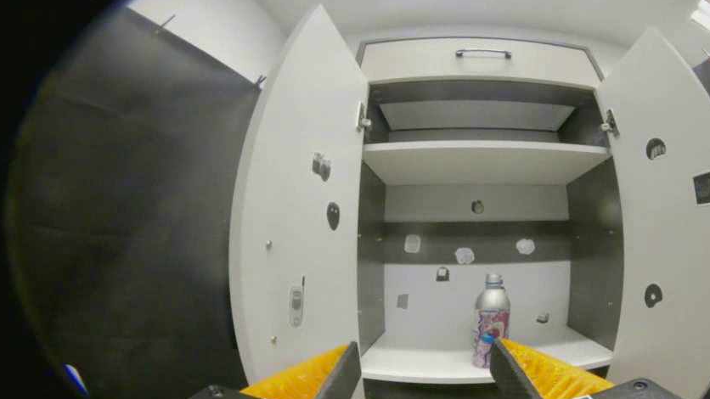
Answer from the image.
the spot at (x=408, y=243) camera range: 0.63 meters.
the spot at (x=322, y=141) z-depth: 0.32 meters.
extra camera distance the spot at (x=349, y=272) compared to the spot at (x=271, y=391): 0.29 meters.
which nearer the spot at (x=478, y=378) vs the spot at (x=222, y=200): The spot at (x=478, y=378).
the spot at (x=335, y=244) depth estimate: 0.34 meters.
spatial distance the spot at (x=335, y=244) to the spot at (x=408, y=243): 0.33 meters.
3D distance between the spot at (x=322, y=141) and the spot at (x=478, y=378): 0.45 meters.
